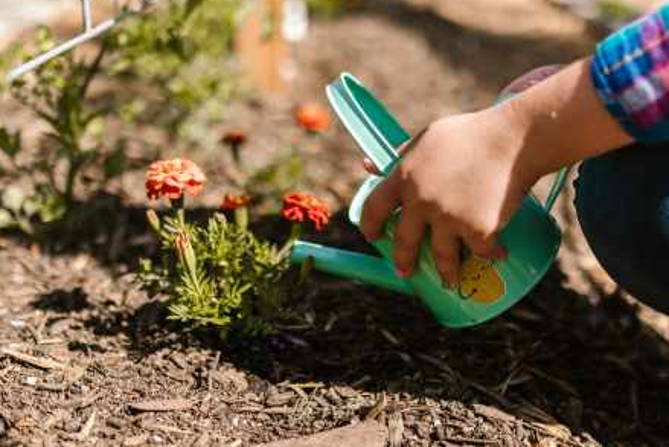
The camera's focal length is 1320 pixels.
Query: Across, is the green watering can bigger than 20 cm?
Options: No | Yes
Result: No
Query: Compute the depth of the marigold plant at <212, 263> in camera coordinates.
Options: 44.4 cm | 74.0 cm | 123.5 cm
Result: 74.0 cm
